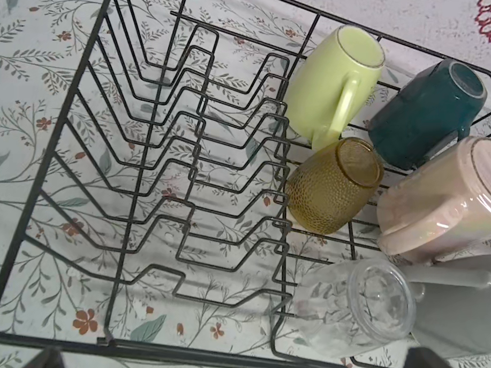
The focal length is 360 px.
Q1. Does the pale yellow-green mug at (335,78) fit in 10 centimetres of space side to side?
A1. yep

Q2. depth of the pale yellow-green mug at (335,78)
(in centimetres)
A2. 35.9 centimetres

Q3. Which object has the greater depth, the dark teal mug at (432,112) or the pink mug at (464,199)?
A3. the dark teal mug

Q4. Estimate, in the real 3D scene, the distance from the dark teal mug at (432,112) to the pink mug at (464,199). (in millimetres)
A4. 116 millimetres

